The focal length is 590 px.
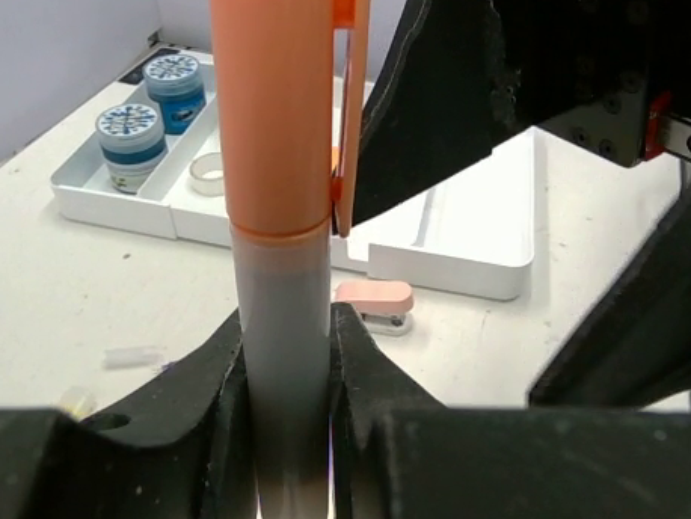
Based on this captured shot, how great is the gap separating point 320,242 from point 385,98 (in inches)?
3.48

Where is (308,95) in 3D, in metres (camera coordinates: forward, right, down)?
(0.068, -0.004, -0.019)

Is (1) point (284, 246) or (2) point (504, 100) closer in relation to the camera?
(1) point (284, 246)

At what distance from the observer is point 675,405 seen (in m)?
0.45

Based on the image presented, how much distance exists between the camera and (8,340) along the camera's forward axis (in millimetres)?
474

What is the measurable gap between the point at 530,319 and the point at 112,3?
68.5 centimetres

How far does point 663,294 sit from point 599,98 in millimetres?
85

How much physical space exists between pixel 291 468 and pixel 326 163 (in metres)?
0.06

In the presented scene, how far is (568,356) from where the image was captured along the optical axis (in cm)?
10.7

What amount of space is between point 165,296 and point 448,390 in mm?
251

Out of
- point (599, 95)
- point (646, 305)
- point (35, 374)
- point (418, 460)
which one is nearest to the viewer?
point (418, 460)

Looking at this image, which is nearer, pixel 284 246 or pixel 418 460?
pixel 418 460

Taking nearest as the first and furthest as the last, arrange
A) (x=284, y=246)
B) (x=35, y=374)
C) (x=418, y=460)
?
1. (x=418, y=460)
2. (x=284, y=246)
3. (x=35, y=374)

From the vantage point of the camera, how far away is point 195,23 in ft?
2.89

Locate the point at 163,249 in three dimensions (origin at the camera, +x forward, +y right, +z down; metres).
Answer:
(0.551, -0.171, -0.009)

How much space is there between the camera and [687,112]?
0.15 metres

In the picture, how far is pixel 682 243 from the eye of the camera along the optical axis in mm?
98

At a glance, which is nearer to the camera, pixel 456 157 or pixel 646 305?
pixel 646 305

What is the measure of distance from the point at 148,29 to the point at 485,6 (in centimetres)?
84.0

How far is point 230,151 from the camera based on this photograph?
73mm

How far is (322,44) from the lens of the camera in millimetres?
66

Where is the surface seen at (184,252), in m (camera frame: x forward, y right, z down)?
(0.548, -0.150, -0.007)

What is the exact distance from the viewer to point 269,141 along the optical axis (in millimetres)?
70
